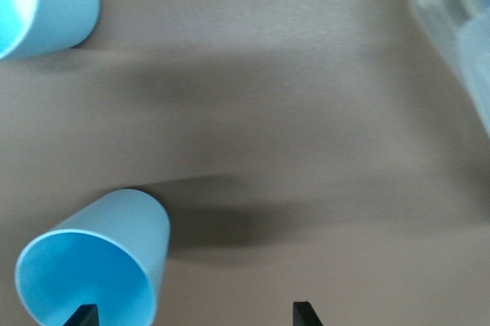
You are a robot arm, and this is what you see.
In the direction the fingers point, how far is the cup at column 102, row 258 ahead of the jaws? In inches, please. Something like 2.9 inches.
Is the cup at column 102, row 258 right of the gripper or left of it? Left, no doubt.
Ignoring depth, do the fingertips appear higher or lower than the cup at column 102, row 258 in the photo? The fingertips are lower in the photo.
